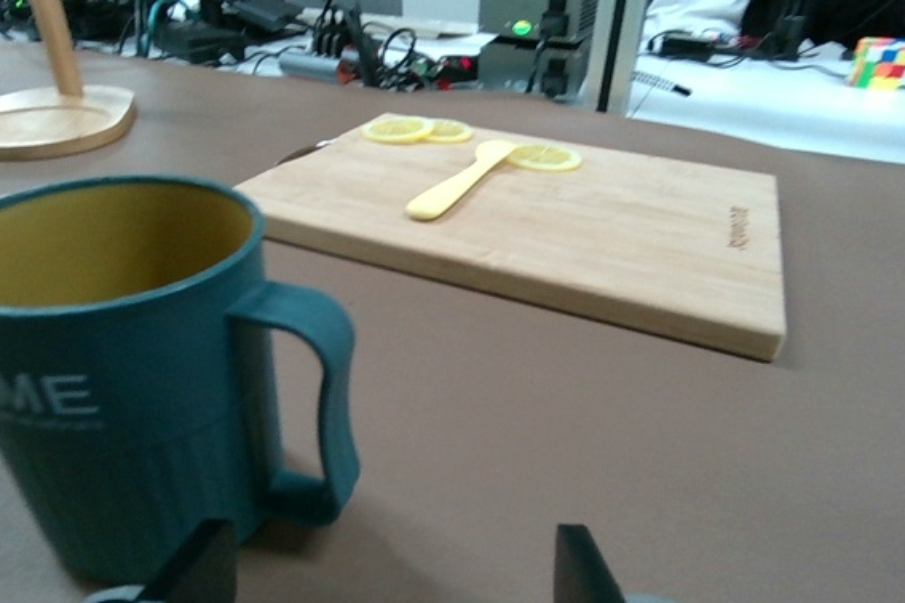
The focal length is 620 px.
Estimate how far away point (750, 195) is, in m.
0.425
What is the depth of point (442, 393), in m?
0.261
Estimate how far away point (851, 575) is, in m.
0.192
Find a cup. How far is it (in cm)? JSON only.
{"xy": [110, 378], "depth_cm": 13.5}
